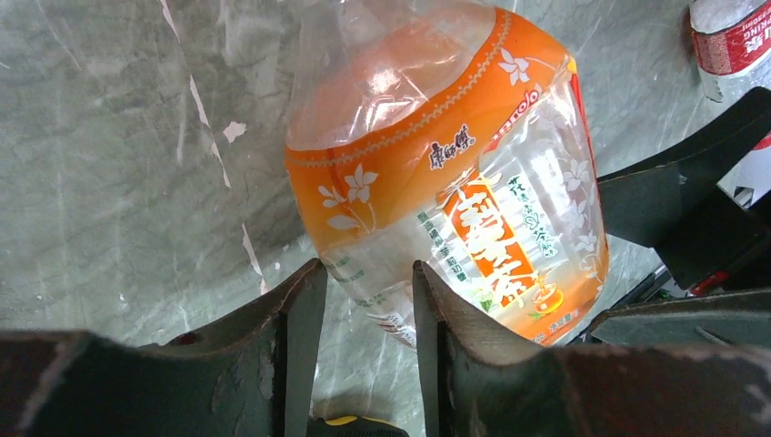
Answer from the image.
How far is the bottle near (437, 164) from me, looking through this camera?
4.8 in
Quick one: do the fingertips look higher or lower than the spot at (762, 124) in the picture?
lower
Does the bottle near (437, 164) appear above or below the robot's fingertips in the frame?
above
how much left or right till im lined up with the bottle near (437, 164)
right: 0.9 in
